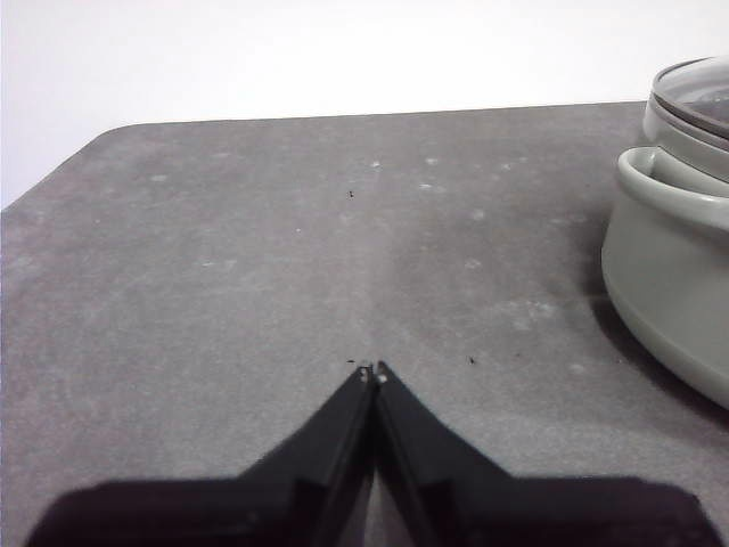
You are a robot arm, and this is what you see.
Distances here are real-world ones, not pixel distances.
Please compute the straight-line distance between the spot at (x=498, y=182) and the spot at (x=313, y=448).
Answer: 18.6 inches.
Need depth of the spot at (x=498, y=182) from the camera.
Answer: 20.6 inches.
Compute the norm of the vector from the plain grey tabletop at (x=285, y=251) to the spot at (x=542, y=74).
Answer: 20.3 inches.
